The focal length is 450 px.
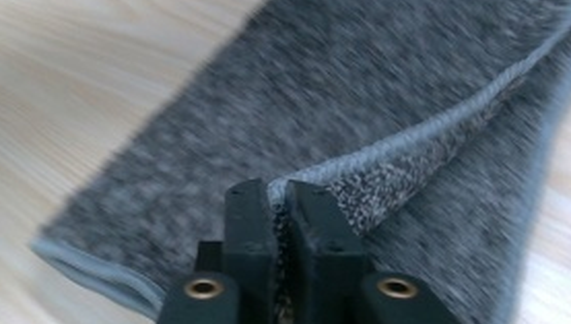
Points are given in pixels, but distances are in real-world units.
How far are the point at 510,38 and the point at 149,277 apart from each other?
180 millimetres

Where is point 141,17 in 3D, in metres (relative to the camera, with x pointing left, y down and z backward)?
(0.077, -0.077, -0.236)

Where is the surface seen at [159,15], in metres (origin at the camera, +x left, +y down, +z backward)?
(0.067, -0.078, -0.236)

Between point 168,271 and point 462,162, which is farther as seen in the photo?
point 462,162

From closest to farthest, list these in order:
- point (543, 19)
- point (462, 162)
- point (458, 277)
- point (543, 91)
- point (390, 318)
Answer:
point (390, 318) < point (458, 277) < point (462, 162) < point (543, 91) < point (543, 19)

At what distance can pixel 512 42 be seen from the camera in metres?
0.21

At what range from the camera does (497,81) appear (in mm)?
188

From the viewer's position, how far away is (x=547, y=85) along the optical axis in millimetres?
194

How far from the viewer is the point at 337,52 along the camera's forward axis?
0.671 feet

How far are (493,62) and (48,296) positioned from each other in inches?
7.65

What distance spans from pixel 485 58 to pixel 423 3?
1.70 inches

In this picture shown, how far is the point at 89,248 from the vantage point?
0.14 metres

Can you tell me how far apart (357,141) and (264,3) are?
0.10 meters

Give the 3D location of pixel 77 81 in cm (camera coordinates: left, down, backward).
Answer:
(9.9, -3.8, -20.6)

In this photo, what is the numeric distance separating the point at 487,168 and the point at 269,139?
7.9 centimetres

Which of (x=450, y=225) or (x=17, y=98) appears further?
(x=17, y=98)

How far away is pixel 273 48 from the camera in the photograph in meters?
0.21

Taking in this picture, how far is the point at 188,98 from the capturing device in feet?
0.63

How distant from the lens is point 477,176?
0.16 meters

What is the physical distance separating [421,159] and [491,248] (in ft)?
0.11

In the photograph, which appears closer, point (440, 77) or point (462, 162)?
point (462, 162)

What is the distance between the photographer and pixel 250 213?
0.287ft

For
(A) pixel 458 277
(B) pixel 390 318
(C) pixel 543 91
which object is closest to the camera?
(B) pixel 390 318
